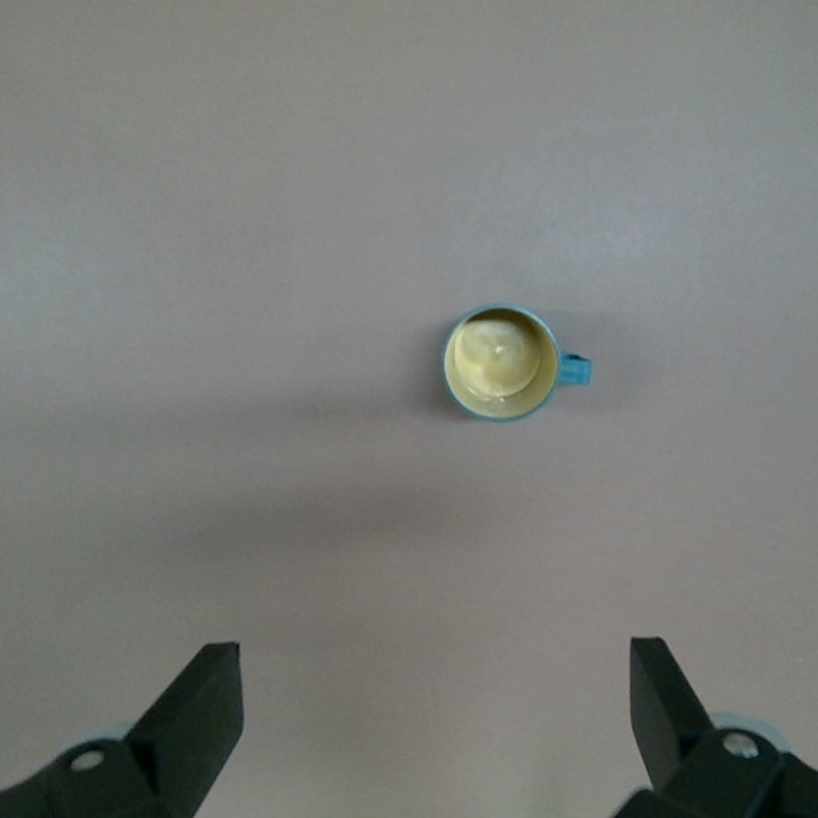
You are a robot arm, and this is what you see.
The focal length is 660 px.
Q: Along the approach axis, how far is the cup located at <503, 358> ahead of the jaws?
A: Around 0.389 m to go.
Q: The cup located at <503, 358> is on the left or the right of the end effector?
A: Easy: right.
